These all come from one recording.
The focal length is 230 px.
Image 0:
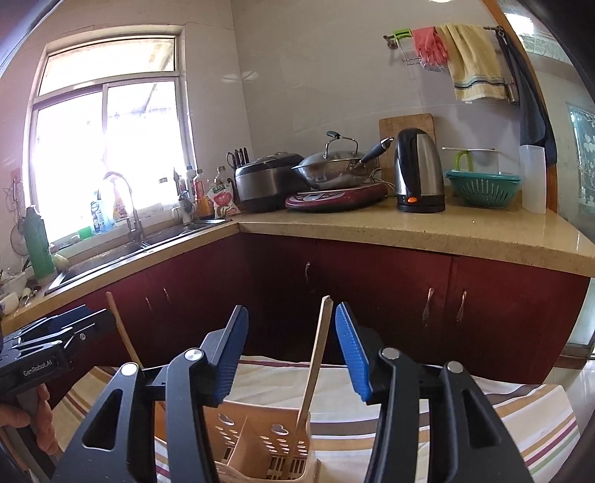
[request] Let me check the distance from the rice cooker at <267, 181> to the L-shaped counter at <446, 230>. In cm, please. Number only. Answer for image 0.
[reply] 69.4
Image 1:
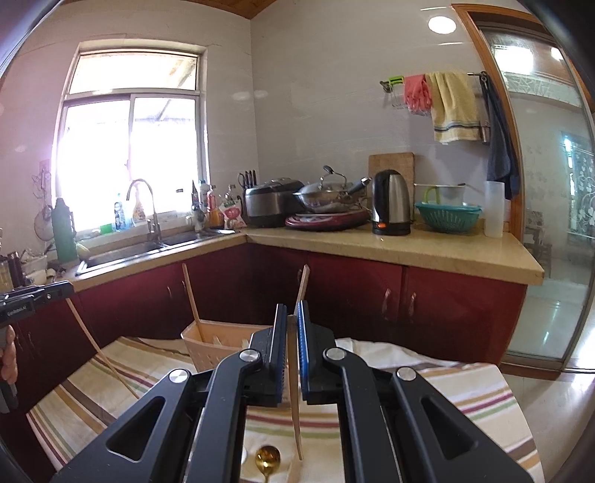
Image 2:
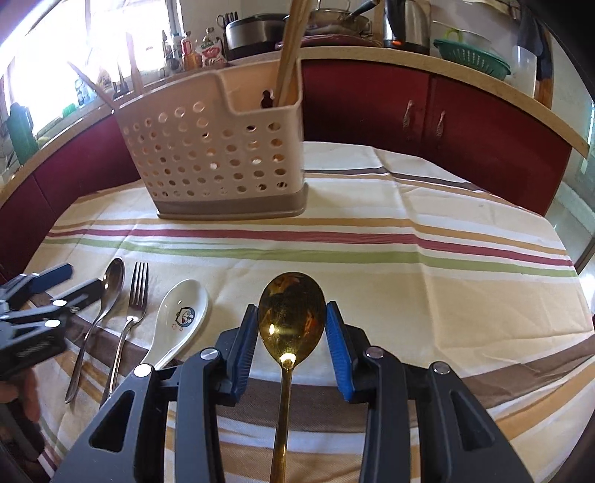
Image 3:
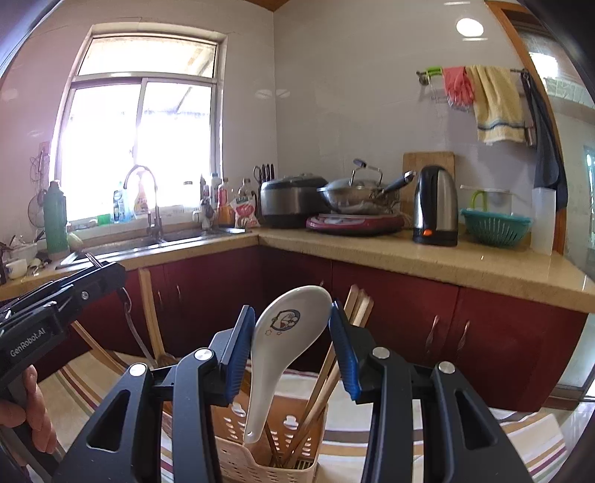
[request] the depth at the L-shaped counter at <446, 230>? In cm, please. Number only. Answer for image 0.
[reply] 36.8
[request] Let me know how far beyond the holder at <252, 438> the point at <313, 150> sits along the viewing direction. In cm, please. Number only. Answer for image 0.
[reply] 99.2
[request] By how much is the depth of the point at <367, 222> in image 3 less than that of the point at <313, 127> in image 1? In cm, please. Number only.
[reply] 59.4
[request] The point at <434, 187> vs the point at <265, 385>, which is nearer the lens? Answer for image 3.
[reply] point at <265, 385>
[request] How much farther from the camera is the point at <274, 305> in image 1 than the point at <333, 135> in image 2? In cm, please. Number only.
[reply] 44.7
